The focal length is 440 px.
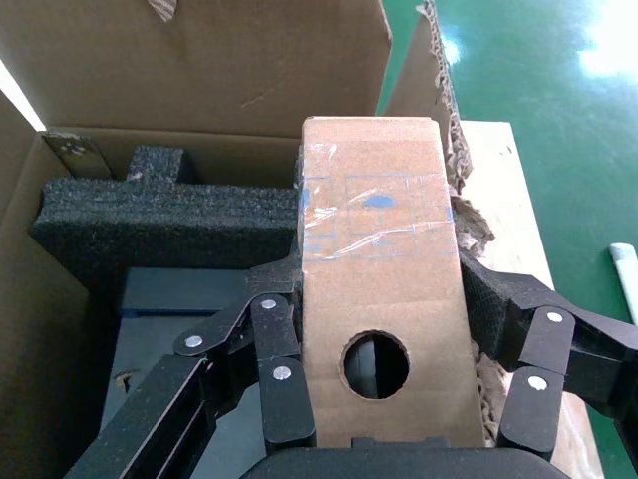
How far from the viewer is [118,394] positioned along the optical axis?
1.285ft

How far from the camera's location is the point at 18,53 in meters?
0.33

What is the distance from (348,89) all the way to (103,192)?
22.1 centimetres

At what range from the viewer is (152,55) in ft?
1.08

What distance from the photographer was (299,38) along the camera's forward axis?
1.036 ft

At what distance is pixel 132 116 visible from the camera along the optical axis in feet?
1.25

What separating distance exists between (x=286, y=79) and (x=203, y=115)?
8.2cm

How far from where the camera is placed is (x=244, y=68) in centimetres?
33.9

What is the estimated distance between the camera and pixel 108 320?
0.51 metres

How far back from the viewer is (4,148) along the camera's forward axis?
34.4 cm

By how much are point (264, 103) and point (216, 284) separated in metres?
0.18

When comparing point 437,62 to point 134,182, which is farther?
point 134,182

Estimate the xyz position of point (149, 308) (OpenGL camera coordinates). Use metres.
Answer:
(-0.159, -0.065, -0.419)

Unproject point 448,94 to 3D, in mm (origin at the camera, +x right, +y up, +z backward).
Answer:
(72, 81, -239)

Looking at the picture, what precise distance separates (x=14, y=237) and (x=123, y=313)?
4.43 inches

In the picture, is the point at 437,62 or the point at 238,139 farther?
the point at 238,139

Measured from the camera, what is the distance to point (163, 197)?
1.247 ft

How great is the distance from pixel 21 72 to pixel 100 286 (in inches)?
8.33

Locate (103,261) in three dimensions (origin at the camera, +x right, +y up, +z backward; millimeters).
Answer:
(-200, -21, -419)

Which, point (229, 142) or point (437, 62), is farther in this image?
point (229, 142)

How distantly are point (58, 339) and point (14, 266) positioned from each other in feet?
0.30
